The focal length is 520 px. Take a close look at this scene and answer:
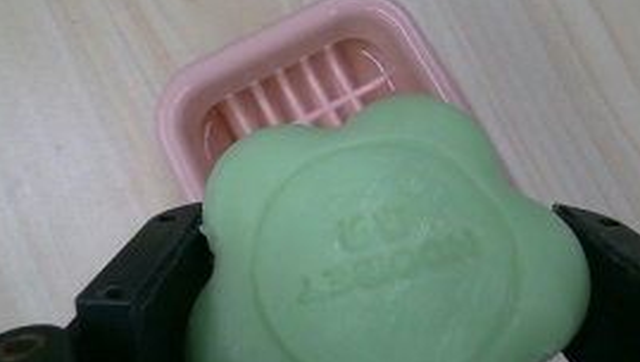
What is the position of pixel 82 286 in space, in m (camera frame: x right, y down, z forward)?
(-0.081, 0.036, 0.176)

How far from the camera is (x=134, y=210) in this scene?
180 mm

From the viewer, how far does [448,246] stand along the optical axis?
70 mm

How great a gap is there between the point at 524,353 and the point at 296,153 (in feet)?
0.141

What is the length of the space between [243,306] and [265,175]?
19 mm

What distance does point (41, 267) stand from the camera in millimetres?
177

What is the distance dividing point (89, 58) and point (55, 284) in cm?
8.1

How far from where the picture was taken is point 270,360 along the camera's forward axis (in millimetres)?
70

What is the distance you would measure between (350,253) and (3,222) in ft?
0.517

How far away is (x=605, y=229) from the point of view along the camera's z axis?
8.3 centimetres

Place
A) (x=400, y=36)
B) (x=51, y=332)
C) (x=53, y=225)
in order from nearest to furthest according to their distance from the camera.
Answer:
(x=51, y=332)
(x=400, y=36)
(x=53, y=225)

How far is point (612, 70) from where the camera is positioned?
0.189 meters

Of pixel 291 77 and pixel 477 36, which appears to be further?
pixel 477 36

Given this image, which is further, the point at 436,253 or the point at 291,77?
the point at 291,77

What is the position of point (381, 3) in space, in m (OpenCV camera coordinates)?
(0.019, -0.053, 0.157)

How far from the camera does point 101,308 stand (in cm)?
6.4

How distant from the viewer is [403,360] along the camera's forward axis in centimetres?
6.7

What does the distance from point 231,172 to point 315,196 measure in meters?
0.015

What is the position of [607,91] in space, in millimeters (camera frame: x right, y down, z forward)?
(105, -33, 188)

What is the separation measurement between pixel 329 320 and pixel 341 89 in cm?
11.1

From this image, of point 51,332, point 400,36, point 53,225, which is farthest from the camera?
point 53,225

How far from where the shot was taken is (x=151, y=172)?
0.182m

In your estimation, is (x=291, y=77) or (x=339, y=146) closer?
(x=339, y=146)
